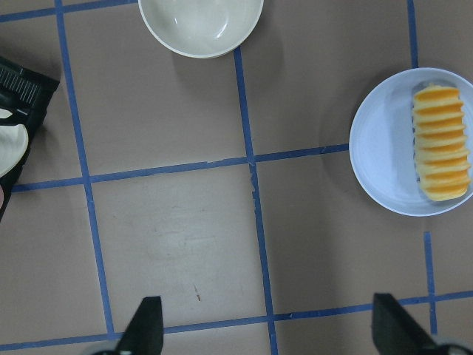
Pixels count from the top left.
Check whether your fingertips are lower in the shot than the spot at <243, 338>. No.
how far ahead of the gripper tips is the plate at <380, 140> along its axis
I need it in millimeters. That'd be 336 mm.
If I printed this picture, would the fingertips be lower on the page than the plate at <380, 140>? Yes.
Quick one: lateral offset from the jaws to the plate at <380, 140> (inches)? 7.3 in right, roughly.
